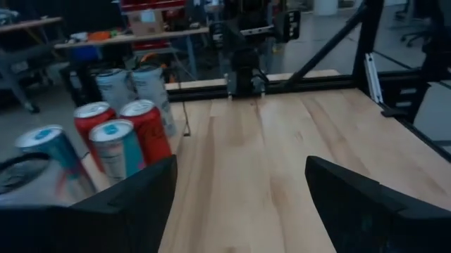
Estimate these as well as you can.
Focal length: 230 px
**Question:** Is the gripper going to be short of the cans at <144, 126> even after moving 10 centimeters in the direction it points?
**Answer:** Yes

**Question:** hmm, the cans at <144, 126>... left of my hand or right?
**Answer:** Left

